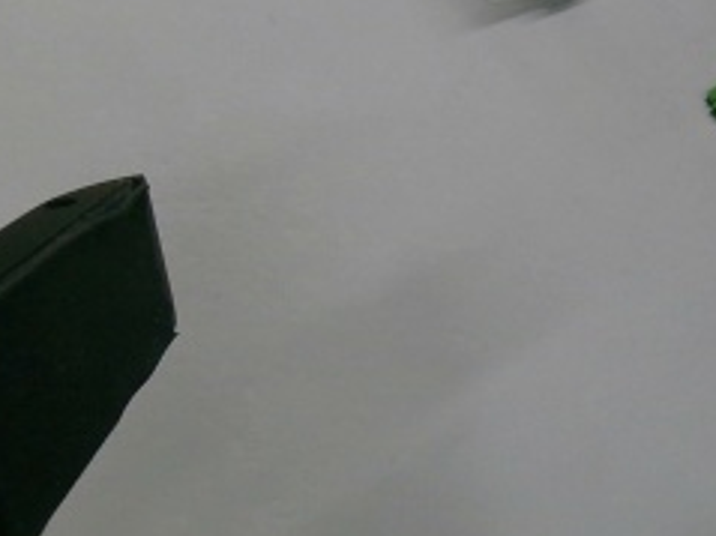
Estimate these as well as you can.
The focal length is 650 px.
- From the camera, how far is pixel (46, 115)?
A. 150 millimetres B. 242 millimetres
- B
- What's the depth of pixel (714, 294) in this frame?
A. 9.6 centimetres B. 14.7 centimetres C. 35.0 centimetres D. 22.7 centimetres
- D
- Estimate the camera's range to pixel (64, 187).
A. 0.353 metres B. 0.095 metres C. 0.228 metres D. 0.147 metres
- C
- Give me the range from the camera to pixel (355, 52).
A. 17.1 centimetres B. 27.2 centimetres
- B
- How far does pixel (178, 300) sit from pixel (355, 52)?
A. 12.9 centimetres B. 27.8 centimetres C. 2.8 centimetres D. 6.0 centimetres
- A
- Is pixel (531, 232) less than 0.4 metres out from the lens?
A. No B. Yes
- B
